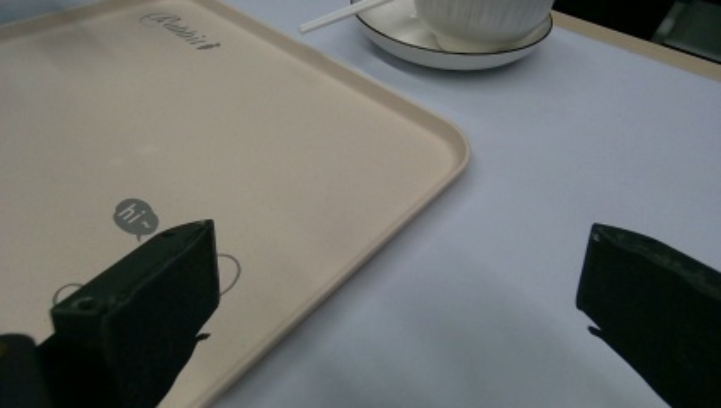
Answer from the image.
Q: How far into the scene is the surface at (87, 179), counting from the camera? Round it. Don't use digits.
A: Twenty-two centimetres
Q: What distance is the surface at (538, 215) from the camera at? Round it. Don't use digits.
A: Twenty-one centimetres
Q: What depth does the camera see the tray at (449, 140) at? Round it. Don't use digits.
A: Twenty-four centimetres
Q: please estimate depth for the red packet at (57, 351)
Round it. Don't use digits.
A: Red packet not visible
